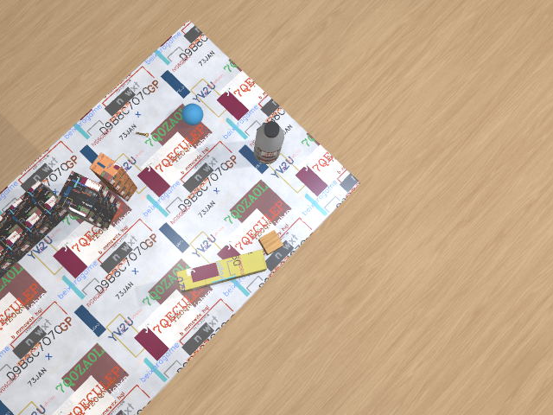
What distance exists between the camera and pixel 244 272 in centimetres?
125.0

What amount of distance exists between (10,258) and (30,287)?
82 millimetres

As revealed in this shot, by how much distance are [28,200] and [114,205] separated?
0.166 meters

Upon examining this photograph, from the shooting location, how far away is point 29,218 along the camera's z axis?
1245 millimetres

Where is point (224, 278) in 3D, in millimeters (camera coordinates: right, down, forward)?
(-104, 141, 1245)

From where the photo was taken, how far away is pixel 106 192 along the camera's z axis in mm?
1191

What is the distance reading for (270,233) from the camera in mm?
1312

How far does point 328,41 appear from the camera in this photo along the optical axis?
7.202 feet

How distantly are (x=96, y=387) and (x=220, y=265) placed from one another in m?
0.356

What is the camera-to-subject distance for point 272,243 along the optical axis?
1309 mm

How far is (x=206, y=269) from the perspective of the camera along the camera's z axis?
4.086ft

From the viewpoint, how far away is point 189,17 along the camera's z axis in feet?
7.128

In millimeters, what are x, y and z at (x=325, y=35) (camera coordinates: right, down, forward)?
(170, -601, 2199)

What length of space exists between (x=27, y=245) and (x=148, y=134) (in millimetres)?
339

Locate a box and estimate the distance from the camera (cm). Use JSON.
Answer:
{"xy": [221, 271], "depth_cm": 124.7}

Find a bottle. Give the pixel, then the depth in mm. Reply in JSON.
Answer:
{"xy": [268, 143], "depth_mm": 1238}
